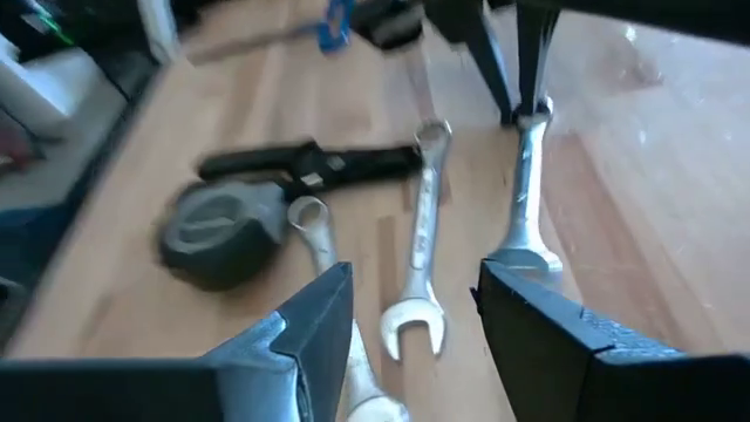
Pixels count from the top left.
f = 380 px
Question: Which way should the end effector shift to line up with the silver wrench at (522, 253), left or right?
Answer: Right.

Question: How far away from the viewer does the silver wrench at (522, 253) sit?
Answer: 6.8 inches.

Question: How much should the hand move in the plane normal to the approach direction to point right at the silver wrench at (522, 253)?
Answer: Right by 2.1 inches and down by 0.9 inches.

